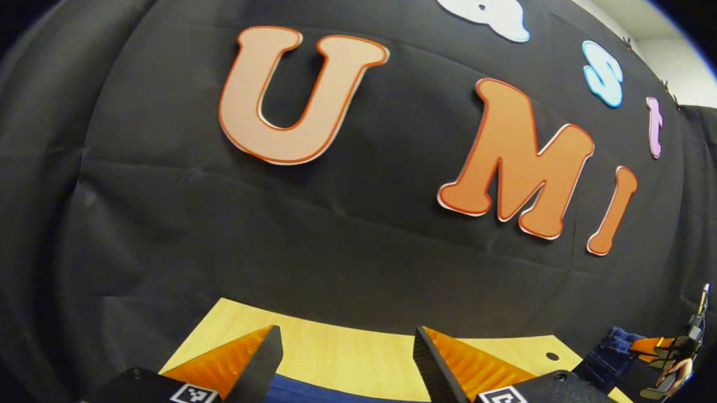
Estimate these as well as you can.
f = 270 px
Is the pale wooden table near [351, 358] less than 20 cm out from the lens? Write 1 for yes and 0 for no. 0
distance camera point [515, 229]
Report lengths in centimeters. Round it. About 54 cm
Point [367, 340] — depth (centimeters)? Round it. About 56 cm
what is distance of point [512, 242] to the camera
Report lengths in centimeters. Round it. About 55 cm
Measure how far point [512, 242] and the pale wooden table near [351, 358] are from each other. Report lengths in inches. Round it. About 19 in
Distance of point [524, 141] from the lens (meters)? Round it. About 0.47 m
